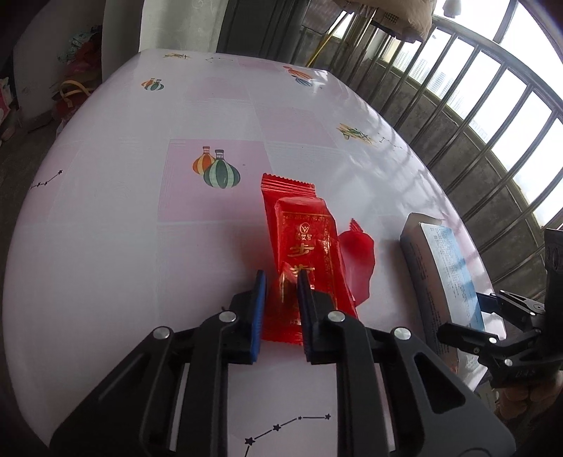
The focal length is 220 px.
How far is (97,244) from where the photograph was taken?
0.331 ft

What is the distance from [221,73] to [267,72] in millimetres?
110

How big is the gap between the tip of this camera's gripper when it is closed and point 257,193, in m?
0.071

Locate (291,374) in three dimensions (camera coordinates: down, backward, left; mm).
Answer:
(84, -99, -5)

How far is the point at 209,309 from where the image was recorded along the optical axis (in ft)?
0.353

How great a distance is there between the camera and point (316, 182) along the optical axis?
19.6cm

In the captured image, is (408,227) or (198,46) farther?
(198,46)

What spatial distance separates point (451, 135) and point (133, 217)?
1102 mm

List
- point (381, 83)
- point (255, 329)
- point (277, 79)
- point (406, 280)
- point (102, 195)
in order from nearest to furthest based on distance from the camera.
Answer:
point (255, 329) → point (102, 195) → point (406, 280) → point (277, 79) → point (381, 83)

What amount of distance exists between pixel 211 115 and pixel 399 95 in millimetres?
1138

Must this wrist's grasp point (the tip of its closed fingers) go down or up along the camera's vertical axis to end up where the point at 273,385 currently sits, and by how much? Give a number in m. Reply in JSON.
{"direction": "down", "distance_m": 0.052}

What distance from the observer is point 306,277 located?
0.103 meters

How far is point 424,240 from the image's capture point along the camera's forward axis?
15.7 centimetres

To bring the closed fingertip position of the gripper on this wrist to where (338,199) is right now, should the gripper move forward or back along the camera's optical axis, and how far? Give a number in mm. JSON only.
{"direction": "forward", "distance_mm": 61}

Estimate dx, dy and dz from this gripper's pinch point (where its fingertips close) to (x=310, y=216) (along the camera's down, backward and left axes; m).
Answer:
(-0.040, 0.000, -0.017)

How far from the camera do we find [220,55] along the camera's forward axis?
0.381 meters

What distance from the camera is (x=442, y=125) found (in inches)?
28.37

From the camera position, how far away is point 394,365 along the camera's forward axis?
5.4 centimetres

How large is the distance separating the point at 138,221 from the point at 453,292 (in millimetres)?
245

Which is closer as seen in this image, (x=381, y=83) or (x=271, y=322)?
(x=271, y=322)

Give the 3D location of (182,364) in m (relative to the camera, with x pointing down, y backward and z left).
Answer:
(0.052, -0.061, 0.037)

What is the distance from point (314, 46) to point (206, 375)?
169.5cm

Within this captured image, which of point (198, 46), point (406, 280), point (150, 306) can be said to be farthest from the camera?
point (198, 46)

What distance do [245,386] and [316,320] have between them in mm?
59

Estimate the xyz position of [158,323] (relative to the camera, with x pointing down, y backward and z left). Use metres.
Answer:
(0.053, -0.093, 0.066)

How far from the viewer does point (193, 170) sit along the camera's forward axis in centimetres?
15.9
